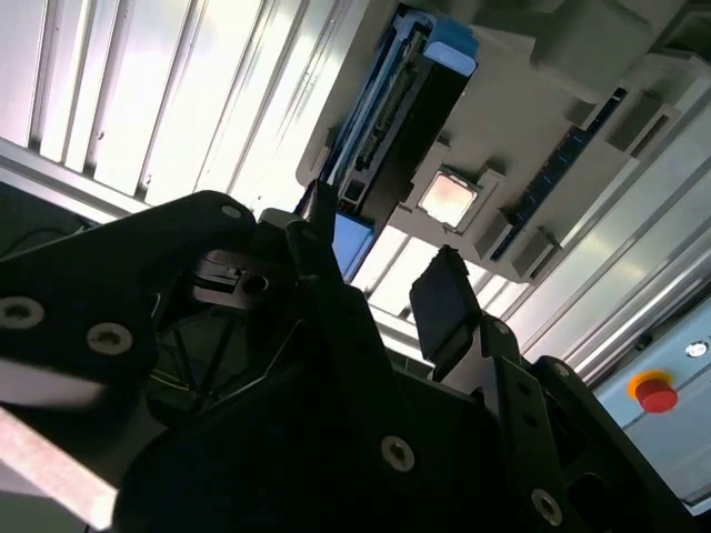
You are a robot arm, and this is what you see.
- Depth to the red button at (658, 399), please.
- 14.5 inches
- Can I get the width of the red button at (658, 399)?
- 1.2 inches
